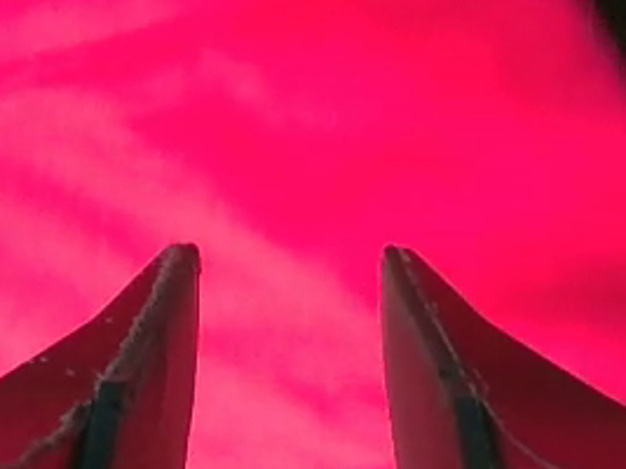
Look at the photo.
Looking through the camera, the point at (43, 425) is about 8.0 cm away.
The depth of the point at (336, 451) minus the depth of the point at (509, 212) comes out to 5.8 cm.
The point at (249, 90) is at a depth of 18.7 cm.
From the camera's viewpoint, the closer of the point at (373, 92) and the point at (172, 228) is the point at (373, 92).
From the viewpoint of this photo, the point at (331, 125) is 18.7 cm away.
